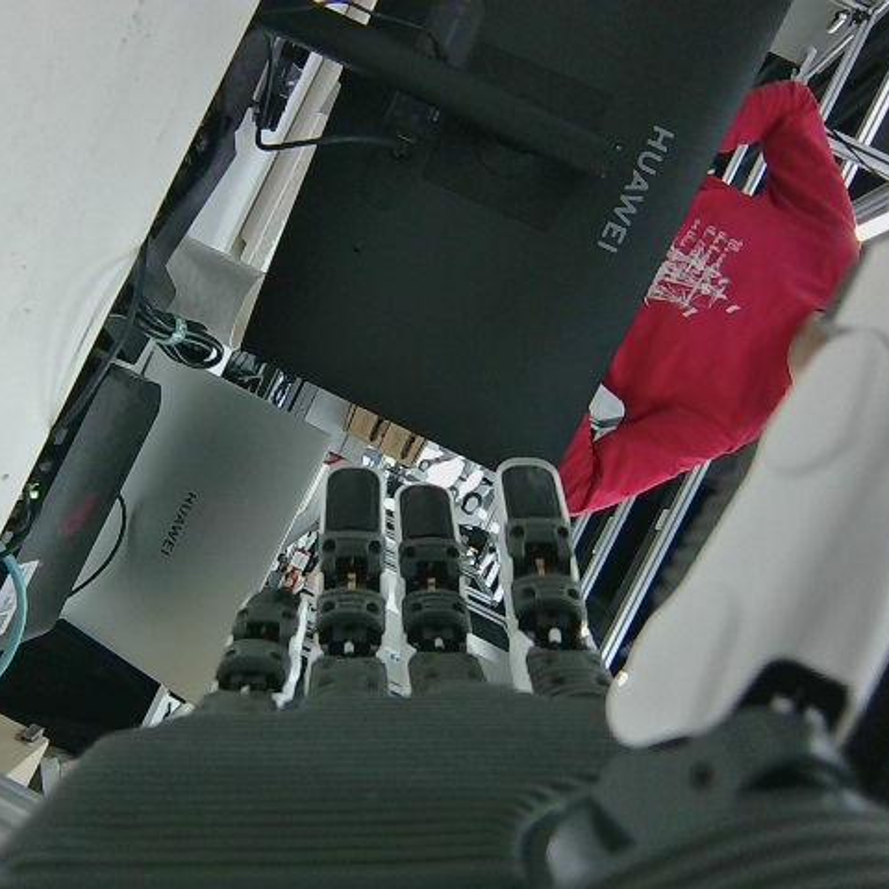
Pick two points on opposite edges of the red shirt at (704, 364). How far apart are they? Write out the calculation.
Real size ≈ 59.7 cm
Edge pixels: (638, 494), (825, 129)
Apparent size = √((825 - 638)² + (494 - 129)²) = 410 px
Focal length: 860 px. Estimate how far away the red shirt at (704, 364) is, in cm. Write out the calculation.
Depth = focal length · real size / apparent size = 860 · 59.7 / 410 = 125.2 cm
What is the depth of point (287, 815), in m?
0.08
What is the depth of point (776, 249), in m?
1.27
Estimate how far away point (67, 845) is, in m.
0.08
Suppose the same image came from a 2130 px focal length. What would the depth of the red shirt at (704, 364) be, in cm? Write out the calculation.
Depth = focal length · real size / apparent size = 2130 · 59.7 / 410 = 310.1 cm
